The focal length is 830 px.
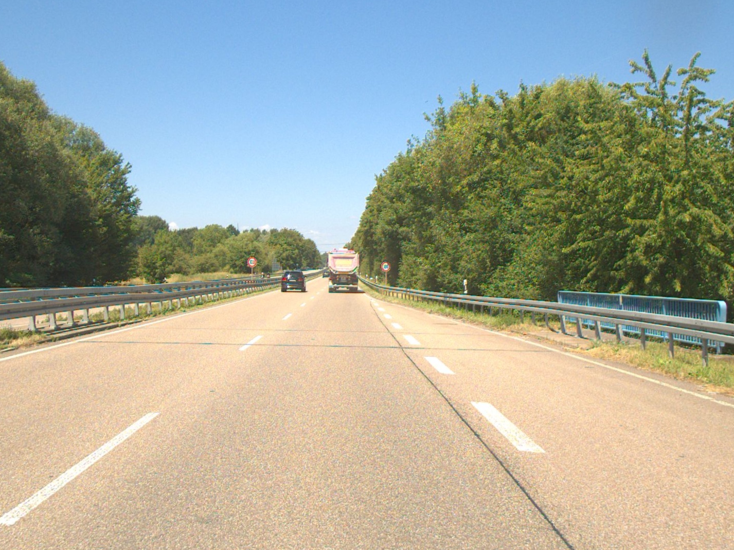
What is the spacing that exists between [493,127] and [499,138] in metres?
1.51

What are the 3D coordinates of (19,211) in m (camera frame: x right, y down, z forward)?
(-23.58, -4.15, 55.56)

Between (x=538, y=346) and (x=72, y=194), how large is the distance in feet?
181

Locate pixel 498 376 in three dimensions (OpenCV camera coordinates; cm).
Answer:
(212, 155, 1350)

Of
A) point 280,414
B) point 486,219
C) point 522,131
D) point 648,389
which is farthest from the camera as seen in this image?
point 522,131

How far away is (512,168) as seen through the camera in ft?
114

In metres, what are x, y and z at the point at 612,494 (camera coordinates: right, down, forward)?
(1.80, 1.54, 6.17)

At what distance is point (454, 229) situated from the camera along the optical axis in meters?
39.0

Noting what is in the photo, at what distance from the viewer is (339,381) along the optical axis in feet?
40.2

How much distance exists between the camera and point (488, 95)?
39.1 m

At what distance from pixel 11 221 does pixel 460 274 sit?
110ft

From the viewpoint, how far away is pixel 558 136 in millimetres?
31886

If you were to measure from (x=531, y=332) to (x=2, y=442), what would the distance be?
18339mm

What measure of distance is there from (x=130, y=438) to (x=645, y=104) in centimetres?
2247

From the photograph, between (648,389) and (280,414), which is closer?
(280,414)

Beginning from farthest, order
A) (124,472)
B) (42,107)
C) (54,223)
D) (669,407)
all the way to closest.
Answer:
(54,223), (42,107), (669,407), (124,472)

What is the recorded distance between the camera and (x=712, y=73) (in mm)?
26943

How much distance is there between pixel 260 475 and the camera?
6.39 metres

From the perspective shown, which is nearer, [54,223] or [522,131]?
[522,131]

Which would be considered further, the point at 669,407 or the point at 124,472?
the point at 669,407

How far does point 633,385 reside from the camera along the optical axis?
12.7 metres

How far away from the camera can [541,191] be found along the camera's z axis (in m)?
28.7

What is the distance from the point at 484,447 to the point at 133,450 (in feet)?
10.3
